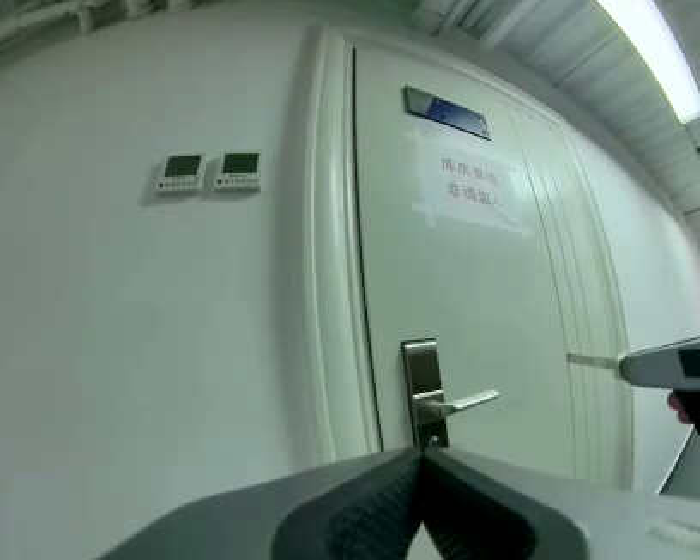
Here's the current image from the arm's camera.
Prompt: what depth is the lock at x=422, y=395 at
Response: 40.3 cm

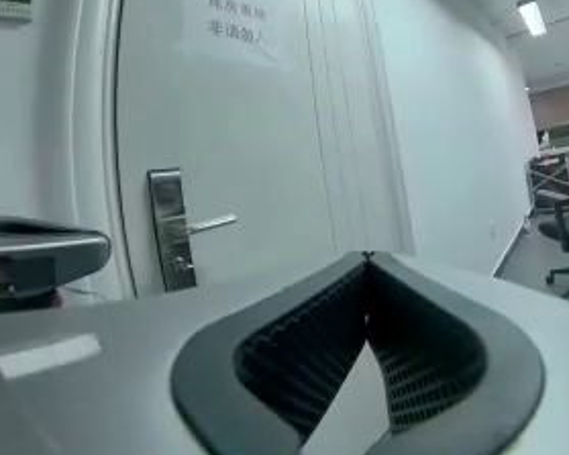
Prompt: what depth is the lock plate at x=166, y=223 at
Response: 65.6 cm

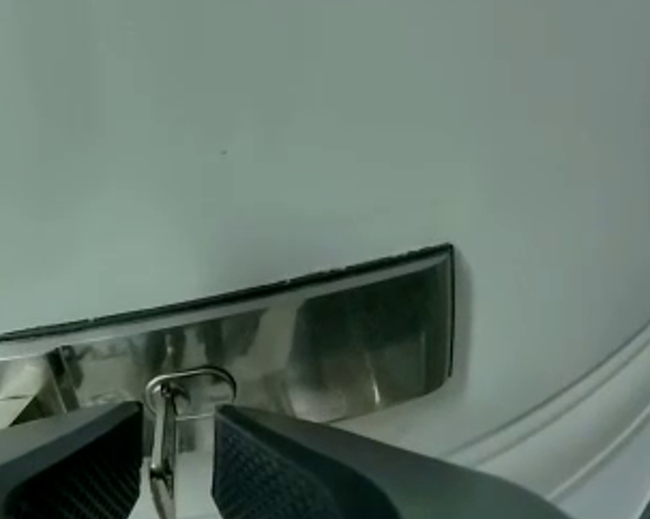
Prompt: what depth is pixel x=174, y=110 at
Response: 11.1 cm

